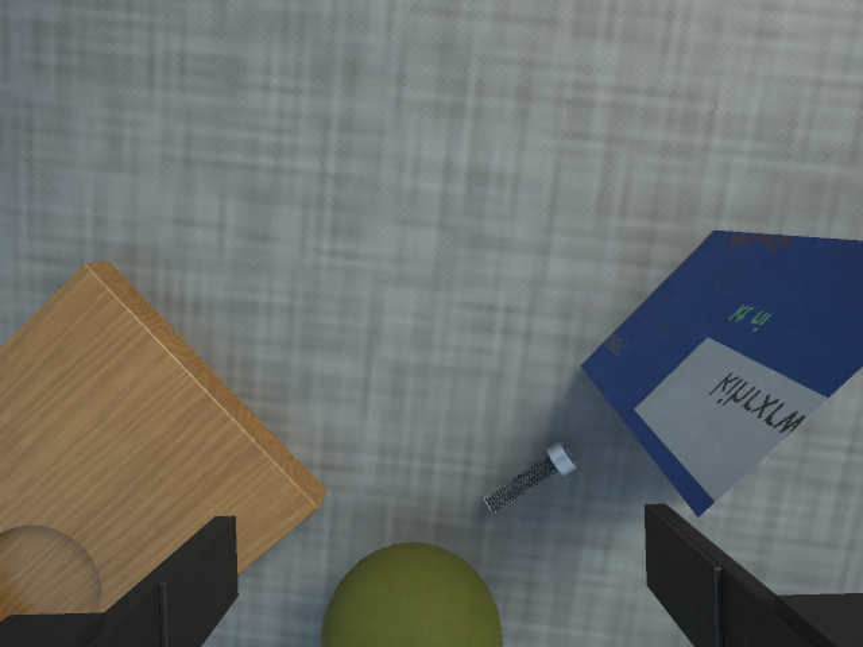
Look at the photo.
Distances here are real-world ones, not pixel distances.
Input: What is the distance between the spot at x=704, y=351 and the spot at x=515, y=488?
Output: 103mm
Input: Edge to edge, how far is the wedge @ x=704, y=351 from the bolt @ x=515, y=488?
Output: 26mm
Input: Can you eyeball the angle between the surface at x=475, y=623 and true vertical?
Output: 27 deg
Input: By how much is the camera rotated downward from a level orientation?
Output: 80 deg
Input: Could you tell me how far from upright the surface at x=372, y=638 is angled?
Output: 52 deg
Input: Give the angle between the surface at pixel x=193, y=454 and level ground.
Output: 0 deg
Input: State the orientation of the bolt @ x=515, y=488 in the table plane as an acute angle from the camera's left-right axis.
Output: 36 deg
